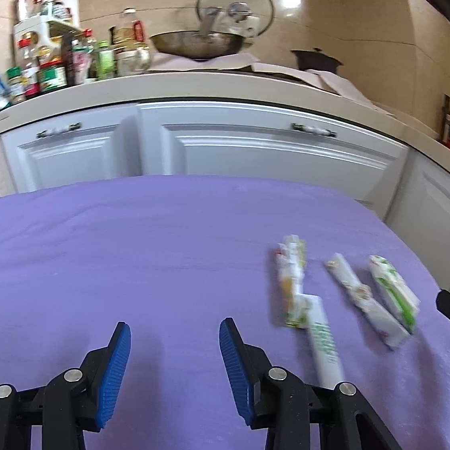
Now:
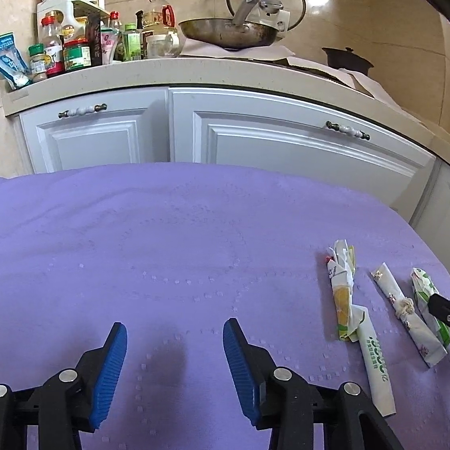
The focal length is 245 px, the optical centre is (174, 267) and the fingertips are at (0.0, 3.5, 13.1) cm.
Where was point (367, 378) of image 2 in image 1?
[313, 361]
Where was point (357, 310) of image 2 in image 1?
[301, 298]
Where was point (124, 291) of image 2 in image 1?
[96, 293]
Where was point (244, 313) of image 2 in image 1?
[201, 306]
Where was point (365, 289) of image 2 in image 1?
[318, 279]
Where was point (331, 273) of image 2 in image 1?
[278, 265]
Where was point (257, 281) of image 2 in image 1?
[213, 277]
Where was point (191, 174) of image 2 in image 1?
[157, 185]
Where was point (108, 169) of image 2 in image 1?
[84, 185]
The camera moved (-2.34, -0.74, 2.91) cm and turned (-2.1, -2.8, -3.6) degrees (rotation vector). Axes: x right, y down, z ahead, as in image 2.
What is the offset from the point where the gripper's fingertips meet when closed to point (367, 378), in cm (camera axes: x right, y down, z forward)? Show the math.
Same point in image 1: (313, 361)
Lens distortion: too large to triangulate
Depth by eye ~ 11.3 cm
Right of the camera ~ 13.0 cm
Down from the camera ~ 7.5 cm
From the fingertips = (right, down, depth) - fingertips = (13.0, 7.5, 11.3) - (0.0, 3.5, 13.1) = (13.0, 4.0, -1.8) cm
Between the fingers? no
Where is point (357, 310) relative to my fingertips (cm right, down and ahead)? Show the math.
Same point in image 1: (301, 298)
Lens distortion: too large to triangulate
Depth by eye ~ 13.6 cm
Right of the camera ~ 13.0 cm
Down from the camera ~ 3.1 cm
From the fingertips = (right, down, depth) - fingertips = (13.0, 3.1, 13.6) - (0.0, 3.5, 13.1) = (13.0, -0.4, 0.5) cm
Between the fingers? no
